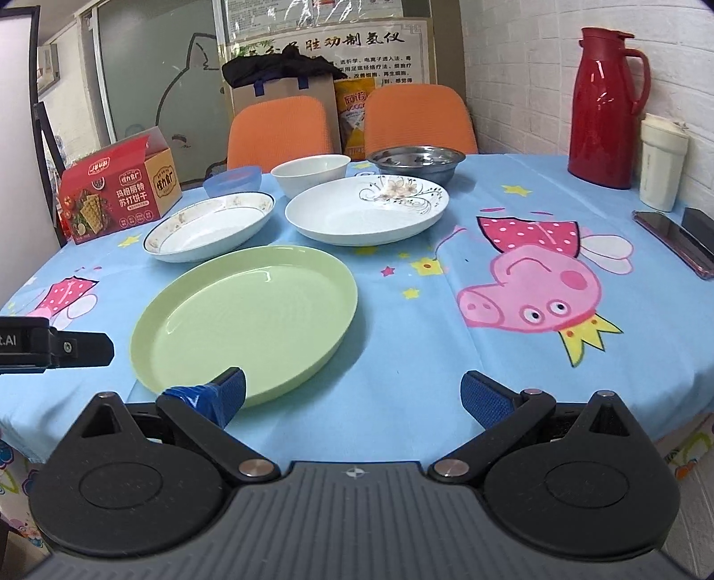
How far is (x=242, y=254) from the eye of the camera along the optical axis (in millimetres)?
305

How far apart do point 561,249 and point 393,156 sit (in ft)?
1.019

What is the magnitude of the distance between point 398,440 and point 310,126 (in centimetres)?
98.9

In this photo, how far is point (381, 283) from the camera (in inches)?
10.77

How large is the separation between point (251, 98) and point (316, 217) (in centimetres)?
108.8

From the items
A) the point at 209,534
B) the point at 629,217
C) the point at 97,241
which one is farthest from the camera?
the point at 97,241

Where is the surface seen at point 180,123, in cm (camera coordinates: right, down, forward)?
(-89.9, -84.8, 135.5)

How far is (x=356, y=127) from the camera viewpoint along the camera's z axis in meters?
1.269

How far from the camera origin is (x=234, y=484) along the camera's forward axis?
0.053 meters

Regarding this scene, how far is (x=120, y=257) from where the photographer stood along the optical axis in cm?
39.3

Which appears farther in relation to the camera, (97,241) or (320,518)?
(97,241)

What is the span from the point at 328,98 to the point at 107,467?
1372 millimetres

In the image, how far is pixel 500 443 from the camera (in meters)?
0.064

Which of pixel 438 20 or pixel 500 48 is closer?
pixel 500 48

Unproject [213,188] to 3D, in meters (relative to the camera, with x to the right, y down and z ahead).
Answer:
(-0.220, -0.156, 0.457)

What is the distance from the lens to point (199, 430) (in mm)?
66

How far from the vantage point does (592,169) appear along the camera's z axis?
452 mm

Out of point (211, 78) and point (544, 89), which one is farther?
point (211, 78)

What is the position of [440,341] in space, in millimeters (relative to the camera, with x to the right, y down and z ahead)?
(54, 33, 212)

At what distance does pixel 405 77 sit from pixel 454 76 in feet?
0.751

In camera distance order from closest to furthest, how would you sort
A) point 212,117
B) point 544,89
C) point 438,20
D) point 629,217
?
point 629,217, point 544,89, point 438,20, point 212,117

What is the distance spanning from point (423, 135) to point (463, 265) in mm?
859

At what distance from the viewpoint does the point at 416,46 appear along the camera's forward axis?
3.820ft
